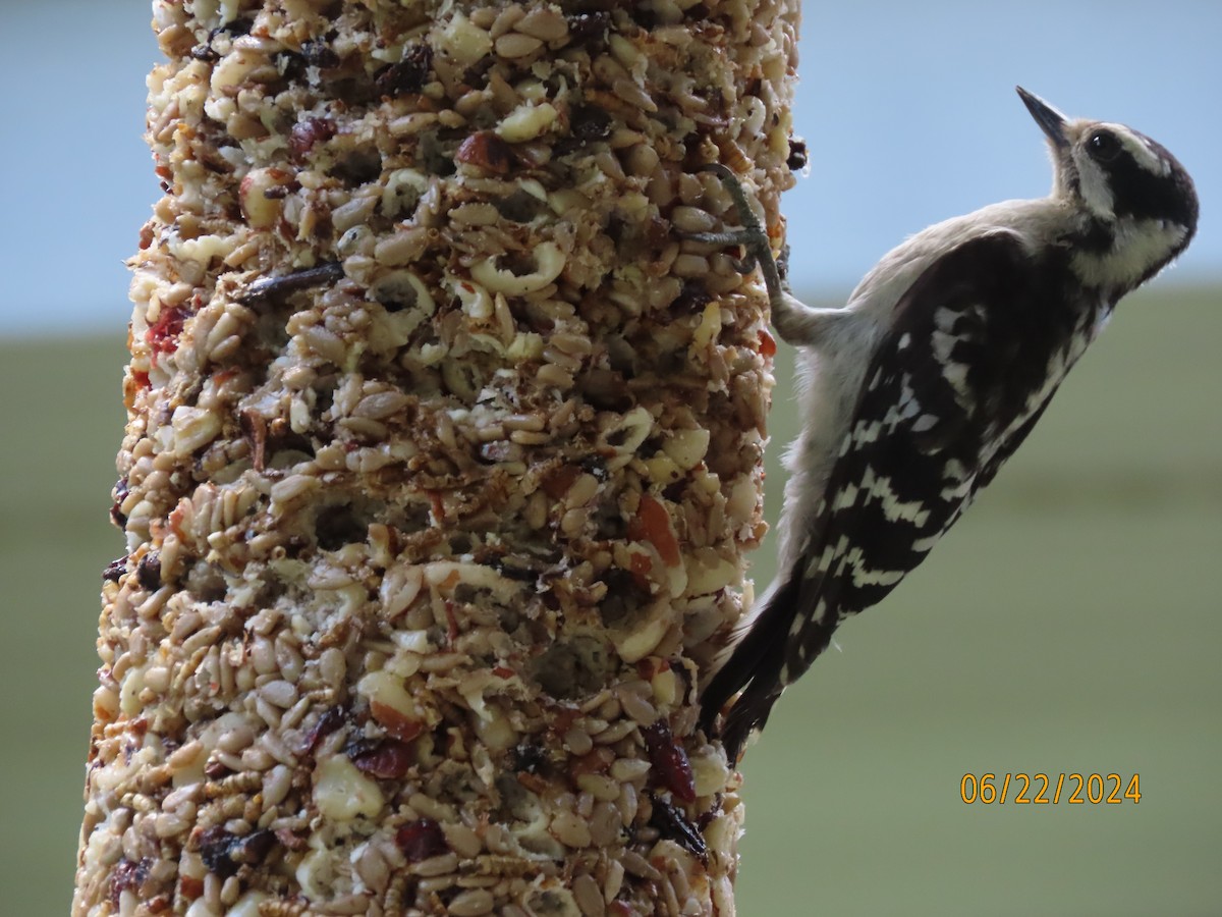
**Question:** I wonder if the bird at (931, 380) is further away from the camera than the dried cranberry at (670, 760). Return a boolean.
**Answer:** True

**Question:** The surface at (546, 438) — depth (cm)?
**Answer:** About 34.0 cm from the camera.

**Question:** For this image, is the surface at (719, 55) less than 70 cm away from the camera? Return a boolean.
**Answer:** True

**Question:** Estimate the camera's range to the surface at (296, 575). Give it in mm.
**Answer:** Roughly 338 mm.

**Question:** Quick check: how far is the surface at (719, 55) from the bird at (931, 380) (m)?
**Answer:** Somewhere around 0.100 m.

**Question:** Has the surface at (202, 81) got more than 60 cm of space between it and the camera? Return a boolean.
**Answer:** False

